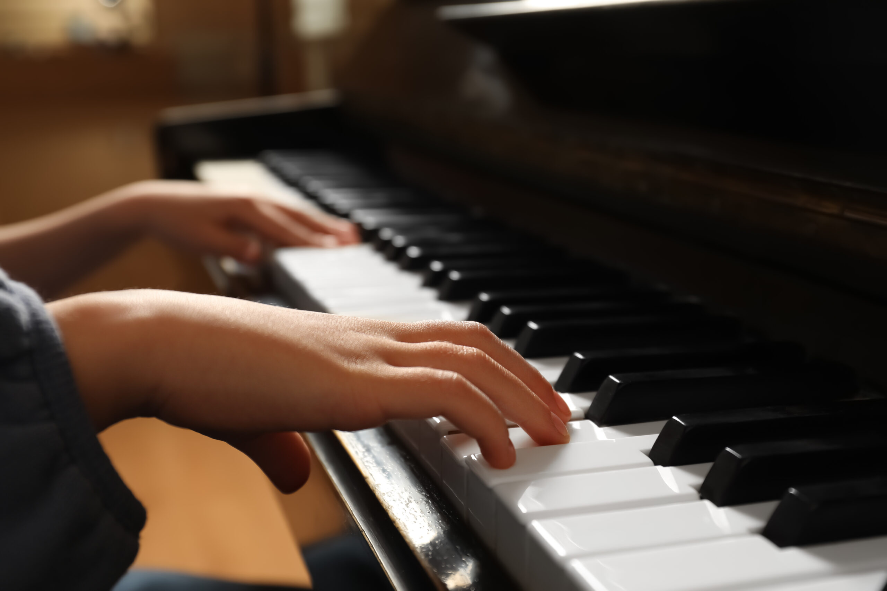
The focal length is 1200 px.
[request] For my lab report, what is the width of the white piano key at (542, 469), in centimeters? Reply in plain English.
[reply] The real width of the white piano key at (542, 469) is roughly 2.1 centimetres.
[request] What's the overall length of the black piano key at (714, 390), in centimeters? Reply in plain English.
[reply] The longest side of the black piano key at (714, 390) is approximately 8.1 centimetres.
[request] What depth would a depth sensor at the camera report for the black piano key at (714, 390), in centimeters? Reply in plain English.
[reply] The black piano key at (714, 390) appears at a camera distance of 37.0 centimetres.
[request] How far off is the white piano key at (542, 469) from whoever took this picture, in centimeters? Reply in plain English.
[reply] The camera sees the white piano key at (542, 469) at a depth of 32.8 centimetres.
